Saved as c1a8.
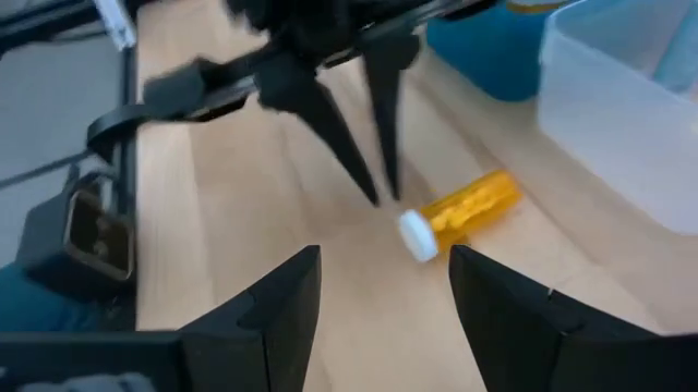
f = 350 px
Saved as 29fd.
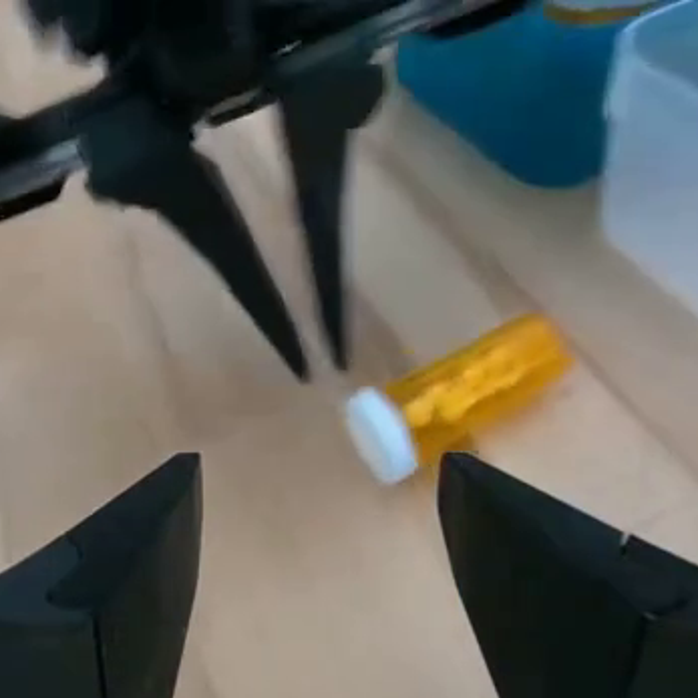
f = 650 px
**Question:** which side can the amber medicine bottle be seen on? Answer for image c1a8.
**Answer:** right

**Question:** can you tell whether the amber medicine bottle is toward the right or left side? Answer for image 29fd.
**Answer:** right

